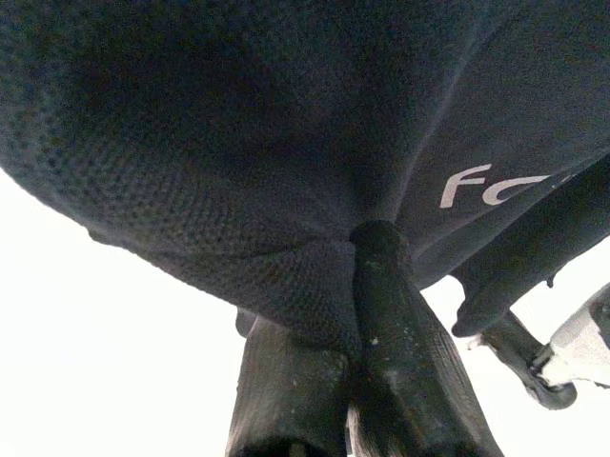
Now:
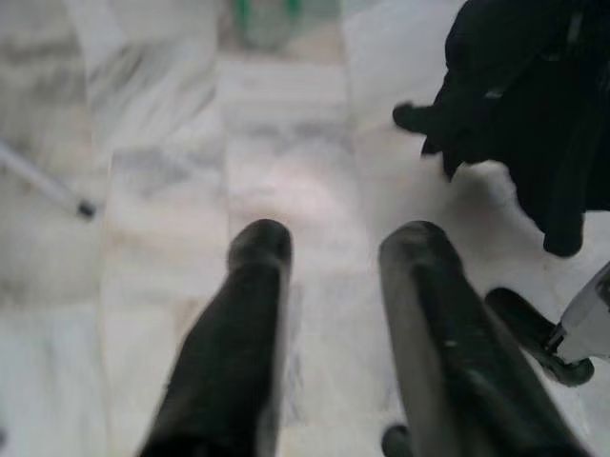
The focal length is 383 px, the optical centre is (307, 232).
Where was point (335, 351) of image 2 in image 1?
hidden
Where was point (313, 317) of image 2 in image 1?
hidden
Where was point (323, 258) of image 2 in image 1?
hidden
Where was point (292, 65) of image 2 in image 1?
hidden
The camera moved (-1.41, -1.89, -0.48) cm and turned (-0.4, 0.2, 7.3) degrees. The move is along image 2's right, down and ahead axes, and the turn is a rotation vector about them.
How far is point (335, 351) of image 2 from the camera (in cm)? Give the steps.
Match in image 1: hidden, so can't triangulate
Estimated depth ≈ 66.6 cm
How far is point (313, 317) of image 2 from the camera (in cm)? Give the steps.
Match in image 1: hidden, so can't triangulate
Estimated depth ≈ 69.0 cm
